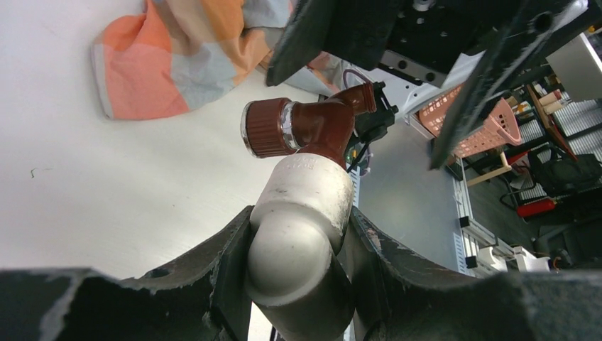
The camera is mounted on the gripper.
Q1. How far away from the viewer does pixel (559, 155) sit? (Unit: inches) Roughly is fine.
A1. Approximately 135 in.

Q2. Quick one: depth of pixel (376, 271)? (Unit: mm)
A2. Approximately 85 mm.

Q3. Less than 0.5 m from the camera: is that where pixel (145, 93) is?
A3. Yes.

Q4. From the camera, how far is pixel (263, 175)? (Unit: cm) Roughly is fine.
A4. Approximately 48 cm.

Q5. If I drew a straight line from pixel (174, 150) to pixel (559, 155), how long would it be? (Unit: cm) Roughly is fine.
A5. Approximately 429 cm.

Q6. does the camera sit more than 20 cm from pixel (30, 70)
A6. Yes.

